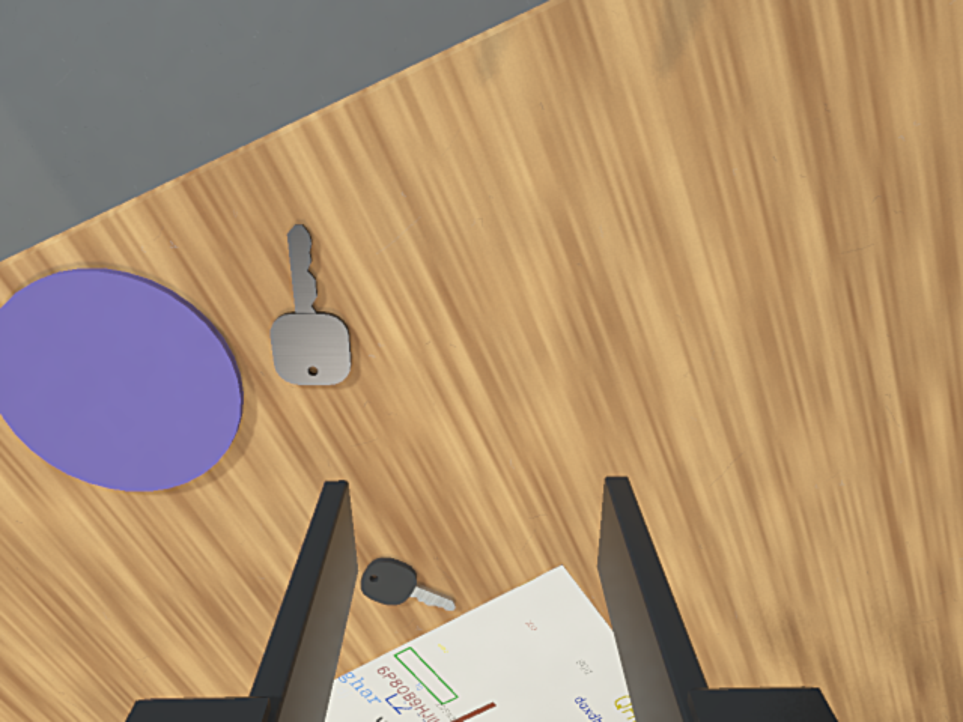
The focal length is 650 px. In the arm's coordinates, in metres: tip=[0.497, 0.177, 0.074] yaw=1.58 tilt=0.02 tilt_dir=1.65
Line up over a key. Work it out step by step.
Key: at (309, 327)
Spot straight below the gripper: (468, 293)
Gap right in the image ~ -0.057 m
Gap up in the image ~ -0.010 m
Image right, in the arm's axes = (cos(yaw), sin(yaw)) = (cos(1.58), sin(1.58)) = (-0.009, 1.000)
Image up, in the arm's axes = (-sin(yaw), cos(yaw)) = (-1.000, -0.009)
Move = gap right * image right + gap up * image up = -0.057 * (-0.009, 1.000) + (-0.010) * (-1.000, -0.009) = (0.011, -0.057) m
New position = tip + move = (0.497, 0.177) + (0.011, -0.057) = (0.508, 0.120) m
Length of the move = sqrt(0.011**2 + (-0.057)**2) = 0.058 m
Lined up to begin with (within 0.02 m)? 0.058 >= 0.02, so no
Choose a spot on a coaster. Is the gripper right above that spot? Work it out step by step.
Coaster: at (116, 379)
Spot straight below the gripper: (468, 293)
Gap right in the image ~ -0.128 m
Gap up in the image ~ -0.029 m
Image right, in the arm's axes = (cos(yaw), sin(yaw)) = (cos(1.58), sin(1.58)) = (-0.009, 1.000)
Image up, in the arm's axes = (-sin(yaw), cos(yaw)) = (-1.000, -0.009)
Move = gap right * image right + gap up * image up = -0.128 * (-0.009, 1.000) + (-0.029) * (-1.000, -0.009) = (0.030, -0.128) m
New position = tip + move = (0.497, 0.177) + (0.030, -0.128) = (0.527, 0.049) m
Length of the move = sqrt(0.030**2 + (-0.128)**2) = 0.131 m
Lined up (within 0.02 m)? 0.131 >= 0.02, so no
